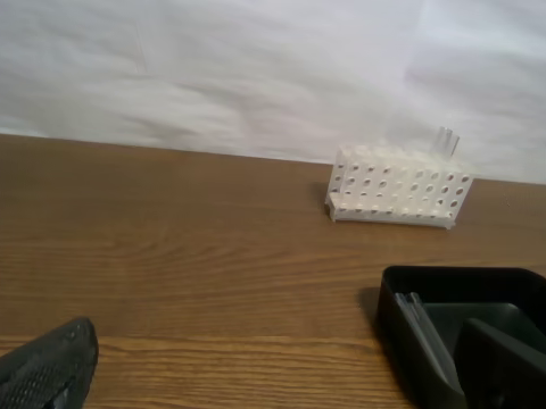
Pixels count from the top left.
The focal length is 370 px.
Relative to the jaws, the side-to-side position of the white perforated plastic rack seen at (396, 185) is 13.8 cm to the right.
The approach depth from the fingertips to the white perforated plastic rack seen at (396, 185) is about 38.7 cm.
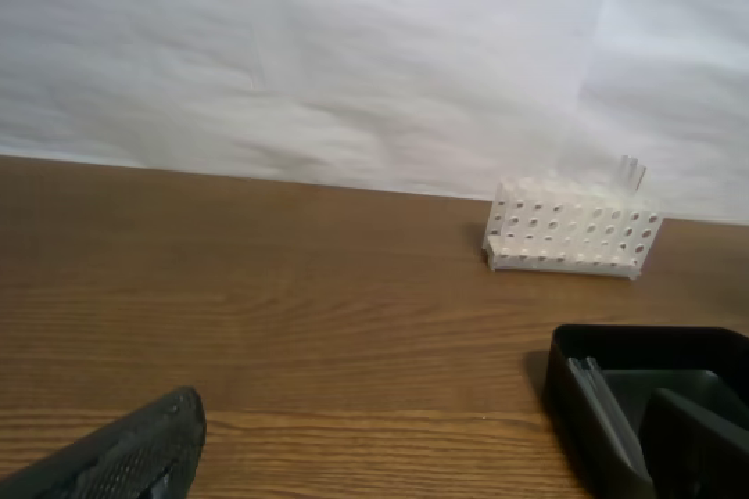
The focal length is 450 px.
Relative to the jaws, the side-to-side position of the white perforated plastic rack seen at (565, 226) is 13.4 cm to the right.
The approach depth from the fingertips to the white perforated plastic rack seen at (565, 226) is about 38.6 cm.
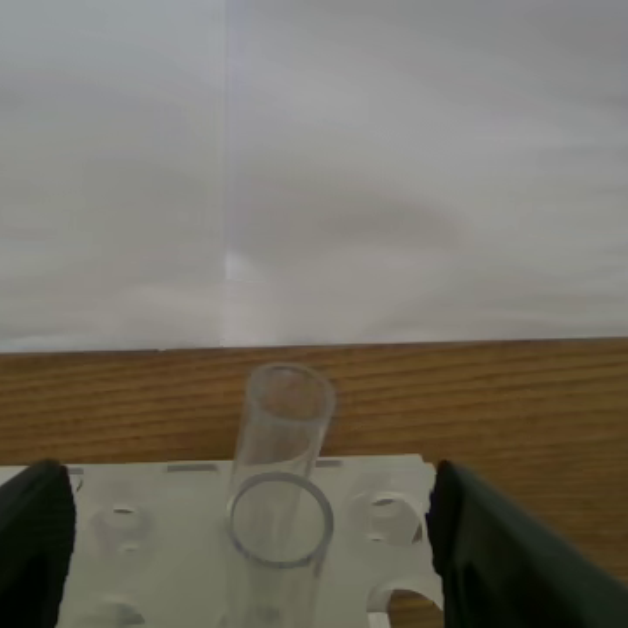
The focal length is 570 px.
Relative to the jaws, the side-to-side position of the test tube seen at (283, 576) is 0.7 cm to the right.
The approach depth from the fingertips to the test tube seen at (283, 576) is about 1.0 cm.
